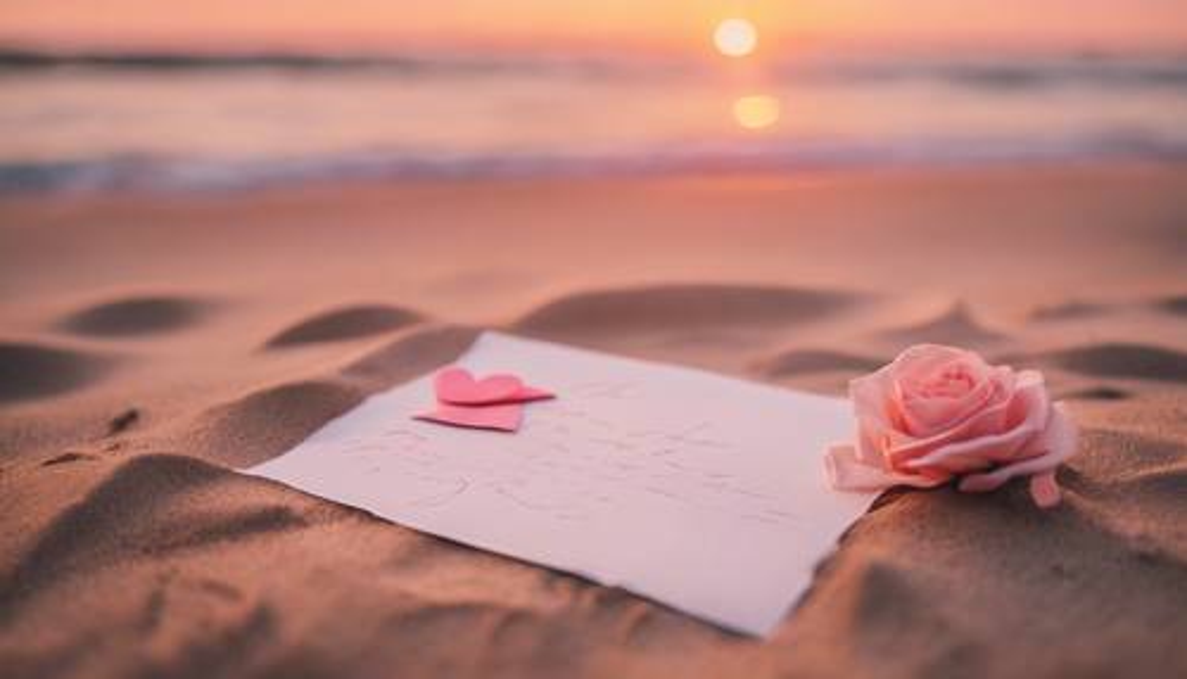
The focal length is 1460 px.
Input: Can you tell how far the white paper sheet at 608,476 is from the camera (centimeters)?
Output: Depth: 50.5 cm.
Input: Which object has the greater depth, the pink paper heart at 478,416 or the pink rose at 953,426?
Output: The pink paper heart is further away.
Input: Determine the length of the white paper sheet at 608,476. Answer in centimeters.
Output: Around 21.2 cm, longest side.
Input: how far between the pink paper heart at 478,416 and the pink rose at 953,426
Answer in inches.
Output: ~7.0 in
